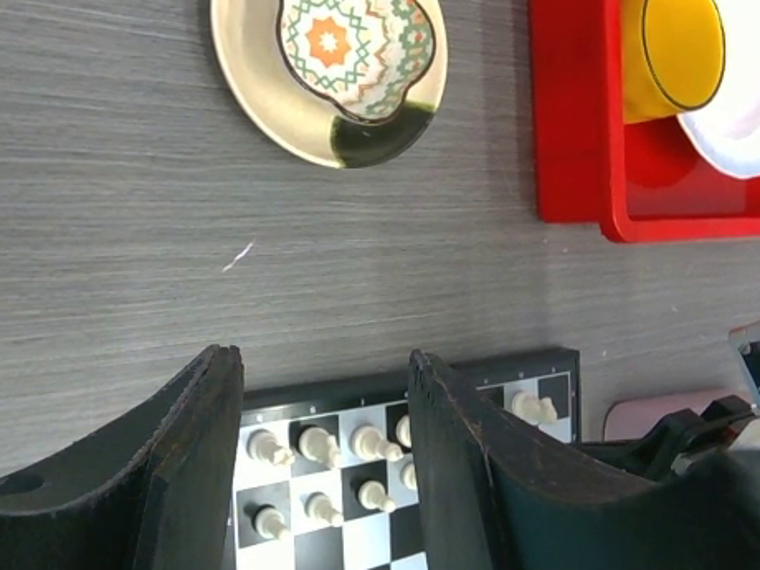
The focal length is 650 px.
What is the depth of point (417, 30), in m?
0.36
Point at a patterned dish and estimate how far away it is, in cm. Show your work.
Location: (356, 33)
Edges: (278, 28), (432, 28)
Span in the image = 432 - 278 = 154 px
True span ≈ 8.6 cm
Depth = focal length * true span / span in the image = 650 * 8.6 / 154 = 36.3 cm
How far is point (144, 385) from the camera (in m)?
0.33
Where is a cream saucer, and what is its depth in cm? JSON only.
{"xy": [304, 124], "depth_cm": 36.3}
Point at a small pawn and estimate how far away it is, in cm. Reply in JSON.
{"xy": [370, 445], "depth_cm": 37.3}
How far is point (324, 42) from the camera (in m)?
0.36
